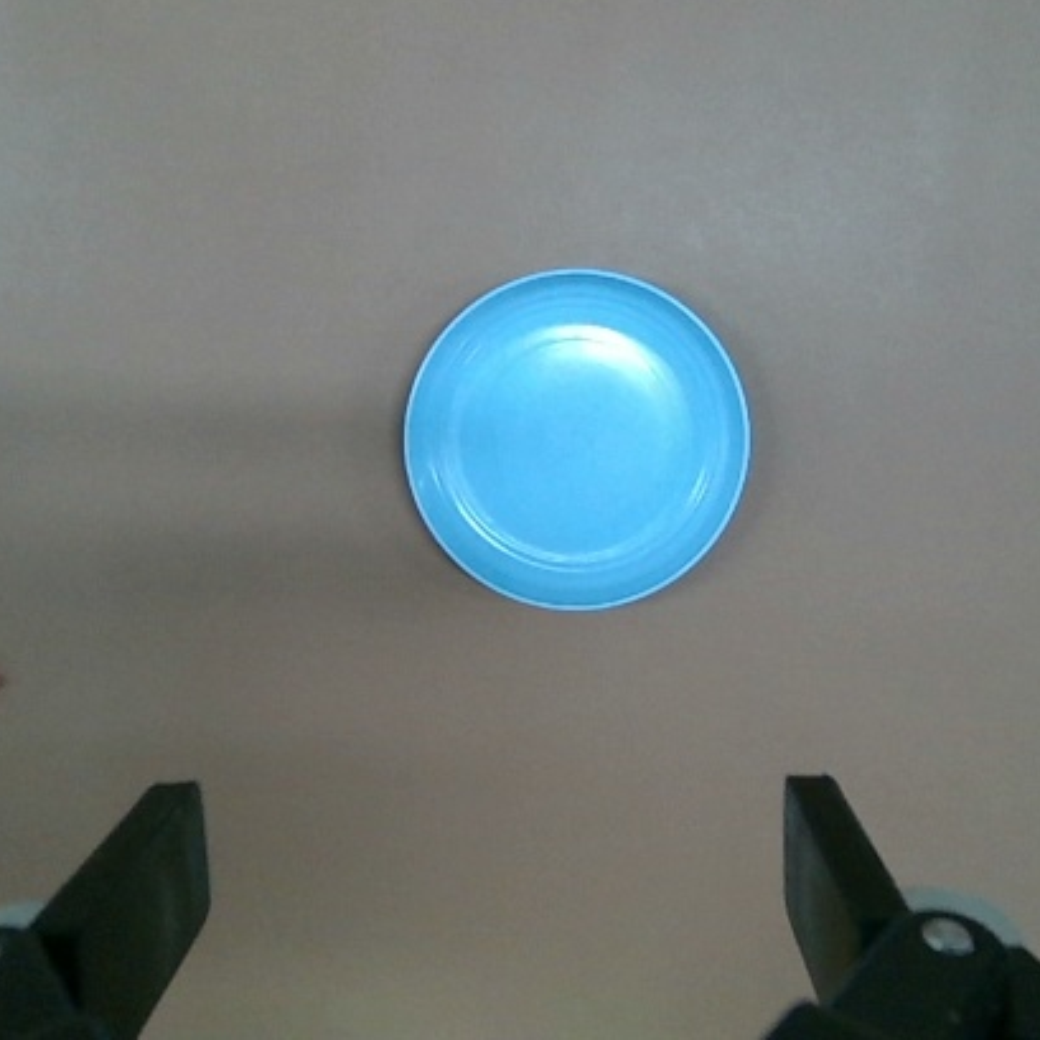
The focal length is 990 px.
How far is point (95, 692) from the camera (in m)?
0.610
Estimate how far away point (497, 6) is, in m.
0.551
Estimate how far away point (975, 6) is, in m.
0.549
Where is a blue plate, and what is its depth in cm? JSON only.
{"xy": [581, 438], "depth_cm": 58.1}
